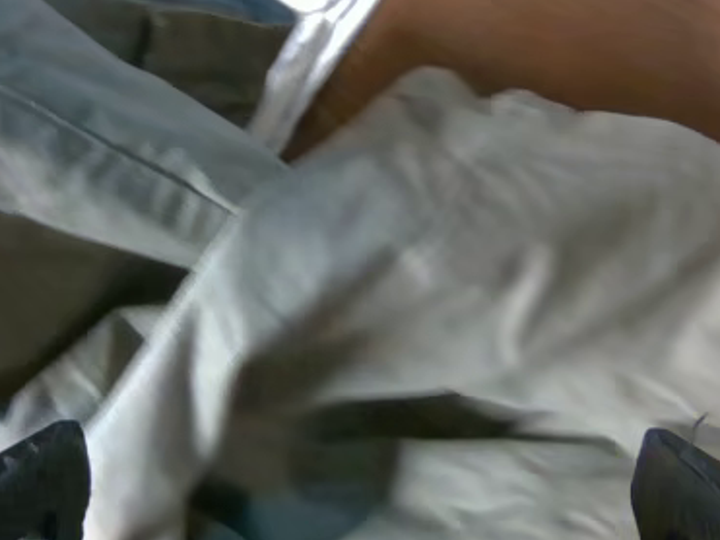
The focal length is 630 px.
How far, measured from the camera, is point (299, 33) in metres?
0.450

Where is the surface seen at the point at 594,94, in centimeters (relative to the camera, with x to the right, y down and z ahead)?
(13.6, -10.2, 36.1)

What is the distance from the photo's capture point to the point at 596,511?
27.5 centimetres

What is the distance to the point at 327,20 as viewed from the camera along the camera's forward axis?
457 mm

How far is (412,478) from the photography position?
0.305 m

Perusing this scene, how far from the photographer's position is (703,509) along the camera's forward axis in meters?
0.077

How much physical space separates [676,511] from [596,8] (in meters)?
0.367

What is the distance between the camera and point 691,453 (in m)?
0.084

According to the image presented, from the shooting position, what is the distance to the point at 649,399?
254 millimetres

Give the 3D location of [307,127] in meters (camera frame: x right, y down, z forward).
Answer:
(-0.038, -0.104, 0.456)

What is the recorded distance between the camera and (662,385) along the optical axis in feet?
0.825

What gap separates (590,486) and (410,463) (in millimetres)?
82

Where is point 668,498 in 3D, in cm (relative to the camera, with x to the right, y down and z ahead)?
(4.2, 3.1, 8.6)

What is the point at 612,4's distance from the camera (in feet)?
1.230
